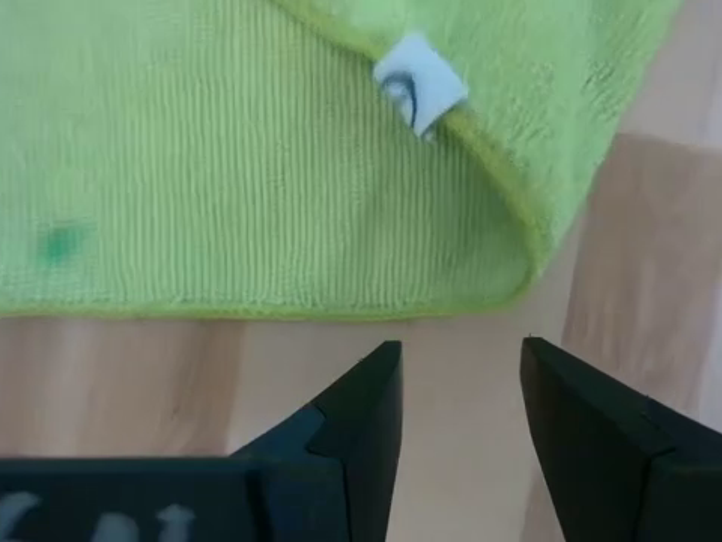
Work out how far the green towel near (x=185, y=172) is from the camera's viewpoint. [mm] Number only.
125
Tell me the sideways distance I'd have to cover to line up with the green towel. [mm] Number only. Count right as positive.
-70
how much up/down does the arm need to go, in the gripper frame, to face the green towel straight on
[mm] Number only. Positive means down.
-38
